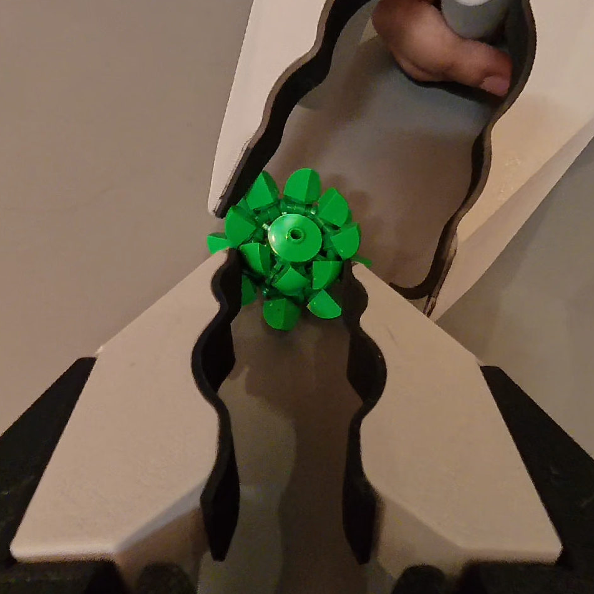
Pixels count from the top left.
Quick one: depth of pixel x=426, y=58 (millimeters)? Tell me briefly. I'd say 186 mm.
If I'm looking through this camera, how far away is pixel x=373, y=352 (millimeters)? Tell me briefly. Close to 100 mm.
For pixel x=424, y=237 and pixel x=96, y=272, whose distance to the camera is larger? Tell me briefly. That's pixel x=424, y=237.
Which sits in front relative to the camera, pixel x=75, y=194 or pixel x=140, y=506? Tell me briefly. The closer one is pixel x=140, y=506.
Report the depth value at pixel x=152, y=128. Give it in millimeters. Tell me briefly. About 192 mm.
